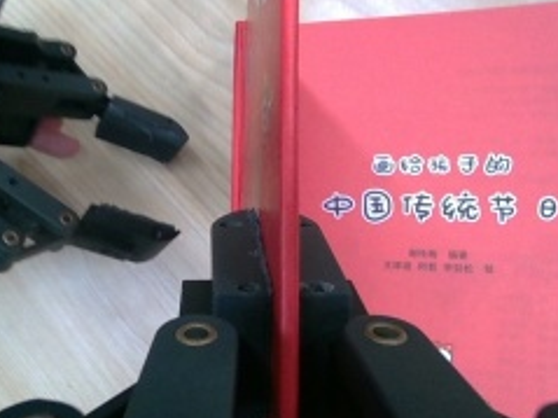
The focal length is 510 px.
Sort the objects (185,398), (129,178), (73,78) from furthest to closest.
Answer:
(129,178) > (73,78) > (185,398)

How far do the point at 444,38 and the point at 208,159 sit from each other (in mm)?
122

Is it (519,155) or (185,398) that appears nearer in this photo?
(185,398)

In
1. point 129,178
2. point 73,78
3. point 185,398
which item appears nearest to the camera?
point 185,398

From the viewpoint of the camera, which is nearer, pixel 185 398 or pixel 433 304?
pixel 185 398

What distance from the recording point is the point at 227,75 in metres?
0.26

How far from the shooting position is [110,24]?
276 mm

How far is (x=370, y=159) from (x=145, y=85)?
12.5cm

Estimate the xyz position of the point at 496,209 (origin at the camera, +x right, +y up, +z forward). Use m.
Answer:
(0.092, 0.000, 0.229)

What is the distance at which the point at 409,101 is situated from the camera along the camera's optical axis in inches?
9.40

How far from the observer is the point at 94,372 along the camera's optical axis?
0.27 metres

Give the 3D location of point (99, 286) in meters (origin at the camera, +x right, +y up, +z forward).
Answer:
(-0.099, -0.042, 0.269)

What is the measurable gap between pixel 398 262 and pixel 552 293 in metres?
0.06

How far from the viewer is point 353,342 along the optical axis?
72 millimetres

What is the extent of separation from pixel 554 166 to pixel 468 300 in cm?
6.6

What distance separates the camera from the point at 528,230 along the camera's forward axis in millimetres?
227

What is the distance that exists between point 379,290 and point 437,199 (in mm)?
48

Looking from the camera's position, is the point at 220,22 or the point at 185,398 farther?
the point at 220,22

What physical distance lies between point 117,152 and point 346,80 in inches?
4.95

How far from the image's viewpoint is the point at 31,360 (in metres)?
0.28

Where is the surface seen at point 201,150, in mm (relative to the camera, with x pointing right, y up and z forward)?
(-40, 30, 261)

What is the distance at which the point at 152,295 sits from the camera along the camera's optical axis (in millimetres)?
262

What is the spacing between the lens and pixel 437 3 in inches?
9.45
